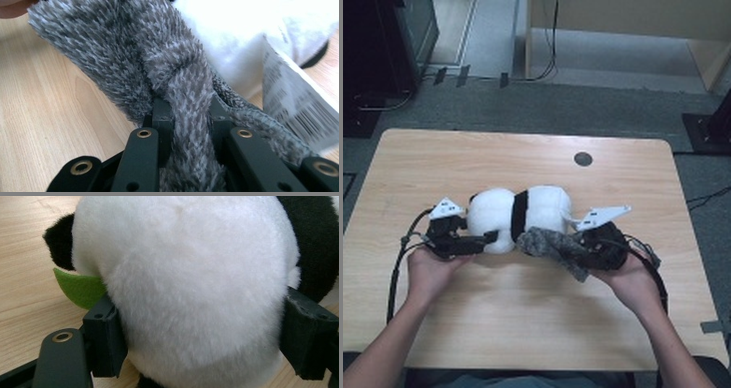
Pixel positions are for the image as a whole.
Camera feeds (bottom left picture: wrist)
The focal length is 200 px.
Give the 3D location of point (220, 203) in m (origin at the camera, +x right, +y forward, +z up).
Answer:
(0.018, 0.071, 0.031)

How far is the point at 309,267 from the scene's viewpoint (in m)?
0.099

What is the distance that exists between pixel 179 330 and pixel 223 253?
0.098ft

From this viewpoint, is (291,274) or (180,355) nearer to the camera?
(180,355)

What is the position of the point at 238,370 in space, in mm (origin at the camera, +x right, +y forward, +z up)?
(25, 71, -28)

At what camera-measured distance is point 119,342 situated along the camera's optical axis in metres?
0.078

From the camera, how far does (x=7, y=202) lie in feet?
0.666

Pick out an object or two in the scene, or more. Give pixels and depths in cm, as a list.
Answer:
- green felt leaf (78, 288): 10.2 cm

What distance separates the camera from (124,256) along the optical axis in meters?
0.078

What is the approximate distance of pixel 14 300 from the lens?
0.146 metres

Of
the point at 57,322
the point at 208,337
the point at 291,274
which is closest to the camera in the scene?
the point at 208,337

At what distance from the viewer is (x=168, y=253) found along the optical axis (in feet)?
0.230

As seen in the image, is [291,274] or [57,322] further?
[57,322]

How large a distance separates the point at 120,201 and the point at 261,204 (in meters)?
0.060

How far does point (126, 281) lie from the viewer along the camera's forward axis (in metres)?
0.076

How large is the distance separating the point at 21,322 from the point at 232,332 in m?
0.139

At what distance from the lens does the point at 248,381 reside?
77 mm

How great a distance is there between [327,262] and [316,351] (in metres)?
0.066
